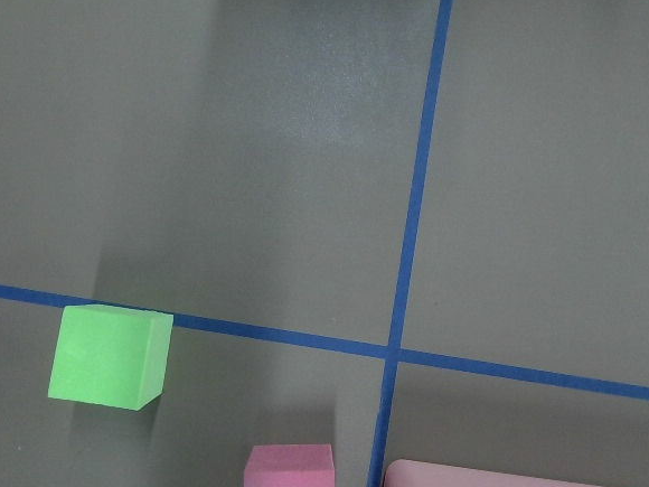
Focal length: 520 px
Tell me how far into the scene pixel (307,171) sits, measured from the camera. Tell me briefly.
The distance between the lens and pixel (307,171) is 41.8cm.
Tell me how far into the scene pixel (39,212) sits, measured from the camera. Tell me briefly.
The distance between the lens and pixel (39,212) is 40.6cm.
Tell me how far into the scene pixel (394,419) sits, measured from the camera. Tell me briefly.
The distance between the lens and pixel (394,419) is 40.6cm.
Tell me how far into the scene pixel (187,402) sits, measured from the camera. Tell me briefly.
The distance between the lens and pixel (187,402) is 40.0cm.
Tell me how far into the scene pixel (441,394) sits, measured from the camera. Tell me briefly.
The distance between the lens and pixel (441,394) is 40.9cm.
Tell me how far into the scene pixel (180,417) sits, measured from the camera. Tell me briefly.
The distance between the lens and pixel (180,417) is 39.9cm.
